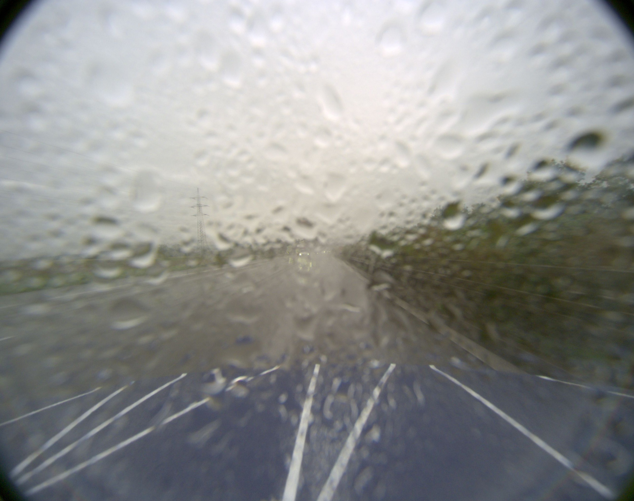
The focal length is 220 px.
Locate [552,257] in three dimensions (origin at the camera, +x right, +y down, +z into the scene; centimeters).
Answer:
(392, 8, 372)

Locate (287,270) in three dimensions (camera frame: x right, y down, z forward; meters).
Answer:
(-2.53, 1.46, 18.27)

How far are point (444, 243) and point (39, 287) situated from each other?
1942cm

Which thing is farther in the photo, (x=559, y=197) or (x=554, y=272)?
(x=559, y=197)

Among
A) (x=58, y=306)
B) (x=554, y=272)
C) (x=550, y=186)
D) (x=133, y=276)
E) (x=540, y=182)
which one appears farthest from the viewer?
(x=540, y=182)

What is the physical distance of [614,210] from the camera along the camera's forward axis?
23259mm

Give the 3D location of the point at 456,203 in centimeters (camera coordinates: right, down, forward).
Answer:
(3207, -1148, 5153)

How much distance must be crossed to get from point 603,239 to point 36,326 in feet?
38.4

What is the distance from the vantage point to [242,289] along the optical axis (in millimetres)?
9797

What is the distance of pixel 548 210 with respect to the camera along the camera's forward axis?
2960cm

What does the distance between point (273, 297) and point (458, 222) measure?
50744 mm

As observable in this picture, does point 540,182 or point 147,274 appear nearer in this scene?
point 147,274

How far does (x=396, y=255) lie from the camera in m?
9.95

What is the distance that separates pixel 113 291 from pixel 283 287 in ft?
27.4

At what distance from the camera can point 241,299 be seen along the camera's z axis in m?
8.02

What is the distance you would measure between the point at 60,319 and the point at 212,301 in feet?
12.1

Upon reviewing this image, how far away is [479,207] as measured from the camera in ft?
148

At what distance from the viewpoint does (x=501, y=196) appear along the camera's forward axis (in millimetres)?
35018

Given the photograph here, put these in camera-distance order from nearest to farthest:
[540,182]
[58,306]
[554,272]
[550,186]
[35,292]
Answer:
[554,272] → [58,306] → [35,292] → [550,186] → [540,182]

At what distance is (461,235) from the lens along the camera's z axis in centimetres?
839

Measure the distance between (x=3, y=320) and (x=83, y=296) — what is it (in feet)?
11.7

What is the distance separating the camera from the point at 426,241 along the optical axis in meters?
8.82

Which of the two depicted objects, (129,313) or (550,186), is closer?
(129,313)
